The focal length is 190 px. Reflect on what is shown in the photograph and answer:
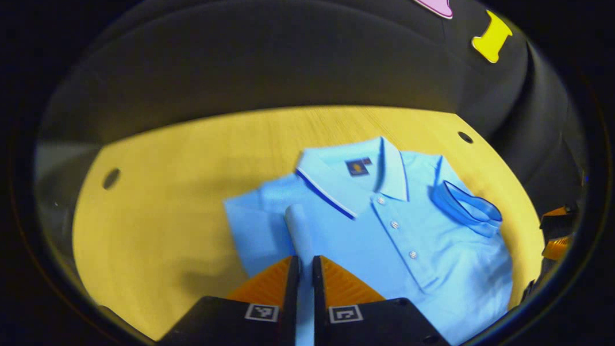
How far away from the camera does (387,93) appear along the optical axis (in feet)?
1.127

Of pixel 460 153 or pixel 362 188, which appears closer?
pixel 362 188

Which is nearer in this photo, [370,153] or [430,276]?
[430,276]

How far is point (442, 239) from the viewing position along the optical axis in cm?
18.3

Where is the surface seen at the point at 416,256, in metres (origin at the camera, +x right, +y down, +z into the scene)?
(0.130, 0.112, 0.169)

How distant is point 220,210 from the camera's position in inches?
8.17

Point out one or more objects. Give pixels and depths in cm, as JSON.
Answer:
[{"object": "wooden table", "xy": [160, 206], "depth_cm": 20.0}, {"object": "light blue polo shirt", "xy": [401, 235], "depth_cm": 18.9}]

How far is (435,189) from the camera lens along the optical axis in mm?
233

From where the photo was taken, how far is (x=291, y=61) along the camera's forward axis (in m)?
0.233

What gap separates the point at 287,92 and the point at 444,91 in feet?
1.319

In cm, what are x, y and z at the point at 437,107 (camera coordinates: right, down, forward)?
(38.4, -22.3, 41.2)

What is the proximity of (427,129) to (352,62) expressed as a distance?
0.887ft

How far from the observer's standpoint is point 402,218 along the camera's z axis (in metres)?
0.206

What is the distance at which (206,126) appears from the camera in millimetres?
322

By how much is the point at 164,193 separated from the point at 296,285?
0.246 metres

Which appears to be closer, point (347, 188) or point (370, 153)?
point (347, 188)

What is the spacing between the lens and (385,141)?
29.6cm

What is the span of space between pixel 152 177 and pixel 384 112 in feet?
1.680
